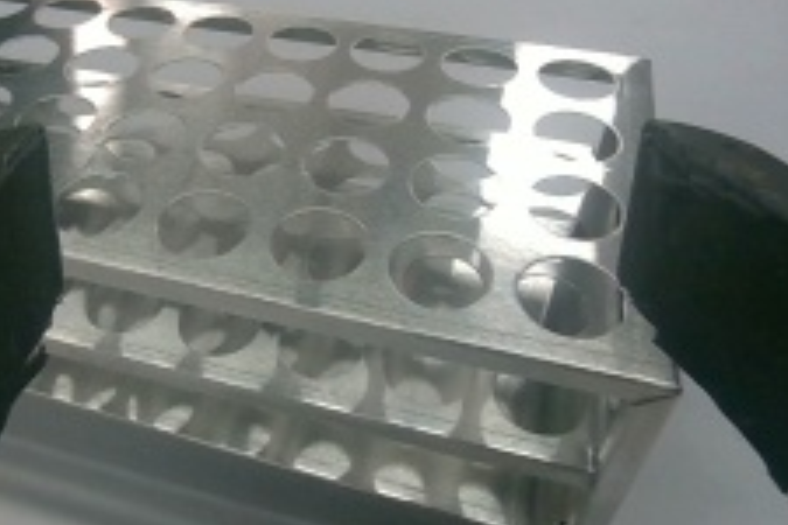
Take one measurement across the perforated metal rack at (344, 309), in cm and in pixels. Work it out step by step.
Actual span ≈ 11.2 cm
Edge pixels: (84, 408), (209, 4)
Span in pixels = sqrt((209 - 84)^2 + (408 - 4)^2) = 423 px
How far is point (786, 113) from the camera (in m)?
0.29
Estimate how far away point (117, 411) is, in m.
0.18
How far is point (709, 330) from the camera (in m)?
0.09
